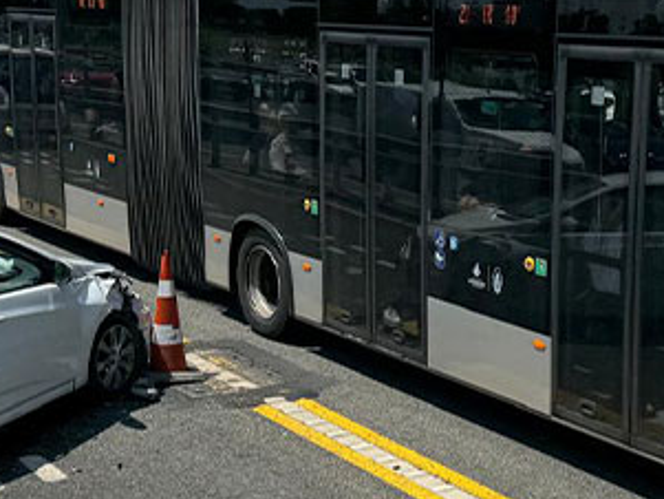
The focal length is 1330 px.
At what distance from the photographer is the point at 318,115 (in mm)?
10113

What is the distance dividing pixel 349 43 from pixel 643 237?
335 cm

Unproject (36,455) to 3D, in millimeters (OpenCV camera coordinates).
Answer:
(-1810, 1279, 8461)

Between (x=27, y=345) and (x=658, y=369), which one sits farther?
(x=27, y=345)

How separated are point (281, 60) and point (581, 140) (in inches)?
145

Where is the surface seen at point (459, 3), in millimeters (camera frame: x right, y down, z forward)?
(820, -1568, 8467)

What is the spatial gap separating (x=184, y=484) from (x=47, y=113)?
8242 millimetres

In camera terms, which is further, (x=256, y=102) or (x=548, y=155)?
(x=256, y=102)

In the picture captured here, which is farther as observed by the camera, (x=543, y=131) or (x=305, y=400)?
(x=305, y=400)

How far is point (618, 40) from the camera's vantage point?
284 inches

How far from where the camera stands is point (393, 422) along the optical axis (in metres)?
9.10

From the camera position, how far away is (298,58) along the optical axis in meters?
10.3

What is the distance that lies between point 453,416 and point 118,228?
5.73 metres

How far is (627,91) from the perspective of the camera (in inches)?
281

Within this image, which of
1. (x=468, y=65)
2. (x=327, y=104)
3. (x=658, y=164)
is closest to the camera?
(x=658, y=164)

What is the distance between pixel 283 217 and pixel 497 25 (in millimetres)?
3233

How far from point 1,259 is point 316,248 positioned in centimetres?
260

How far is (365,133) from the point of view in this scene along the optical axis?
955 centimetres

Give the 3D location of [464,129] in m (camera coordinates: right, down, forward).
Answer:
(0.85, -0.77, 8.48)

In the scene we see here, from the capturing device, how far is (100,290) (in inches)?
371

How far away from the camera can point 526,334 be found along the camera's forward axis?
26.5 ft

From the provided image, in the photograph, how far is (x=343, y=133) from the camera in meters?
9.81

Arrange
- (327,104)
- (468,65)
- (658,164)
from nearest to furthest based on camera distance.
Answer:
(658,164)
(468,65)
(327,104)
